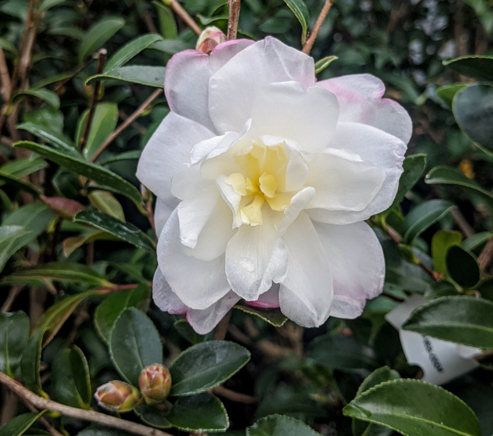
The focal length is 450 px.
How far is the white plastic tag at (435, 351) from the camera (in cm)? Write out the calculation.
Endpoints: (402, 302), (460, 375)
Actual size ≈ 4.0 cm
Size in pixels = √((460 - 402)² + (375 - 302)²) = 93 px
Depth = focal length × actual size / size in pixels = 450 × 4.0 / 93 = 19.4 cm
